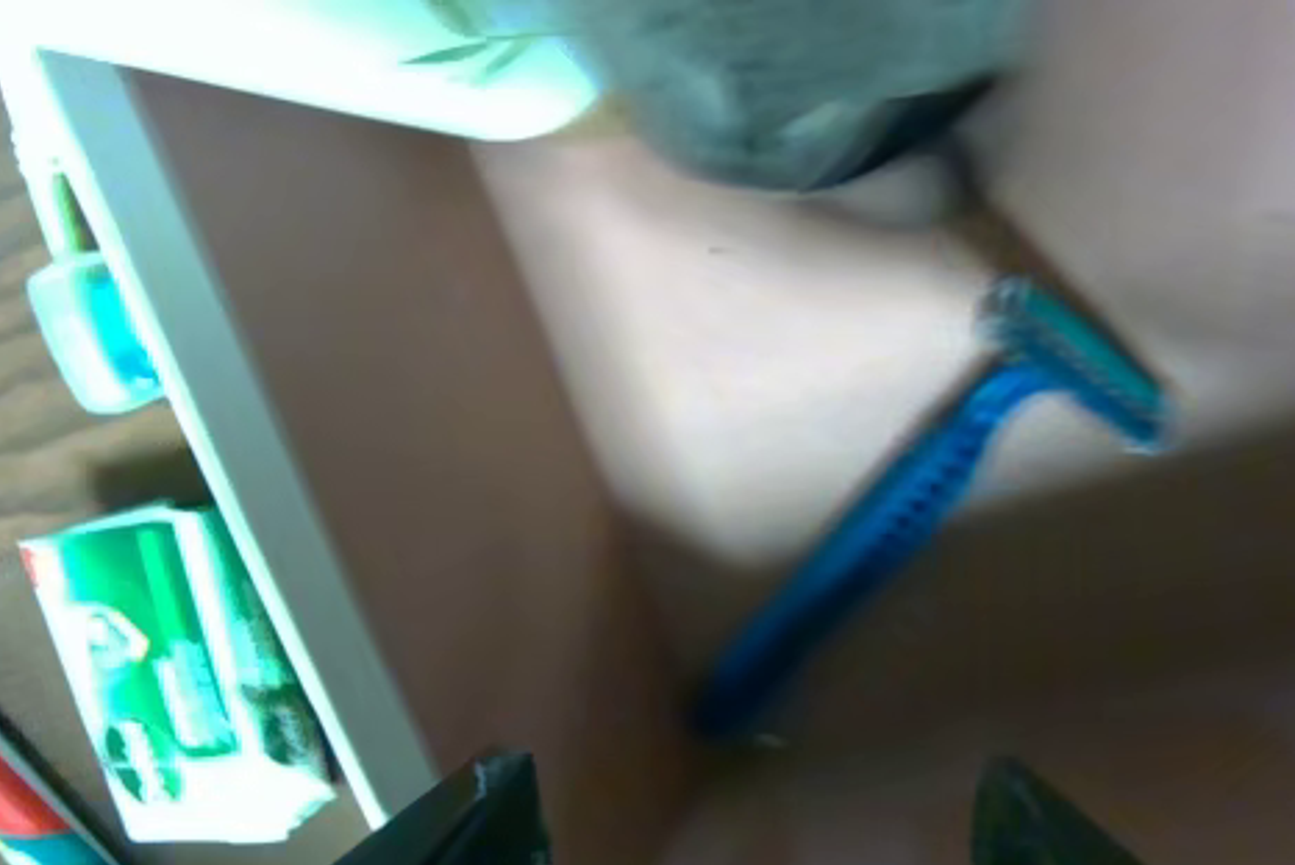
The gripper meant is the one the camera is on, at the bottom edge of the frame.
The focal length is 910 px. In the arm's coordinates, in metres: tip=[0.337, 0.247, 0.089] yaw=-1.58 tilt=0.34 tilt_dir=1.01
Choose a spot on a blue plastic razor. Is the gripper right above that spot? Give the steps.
Blue plastic razor: pixel (879, 543)
Going straight down, the gripper lands at: (883, 560)
Offset right in the image: about -0.001 m
Offset up in the image: about 0.004 m
Image right, in the arm's axes = (cos(yaw), sin(yaw)) = (cos(-1.58), sin(-1.58)) = (-0.009, -1.000)
Image up, in the arm's axes = (-sin(yaw), cos(yaw)) = (1.000, -0.009)
Move = offset right * image right + offset up * image up = -0.001 * (-0.009, -1.000) + 0.004 * (1.000, -0.009) = (0.004, 0.001) m
Target = tip + move = (0.337, 0.247) + (0.004, 0.001) = (0.341, 0.248) m
Length of the move = sqrt(0.004^2 + 0.001^2) = 0.004 m
Lined up (within 0.02 m)? 0.004 < 0.02, so yes
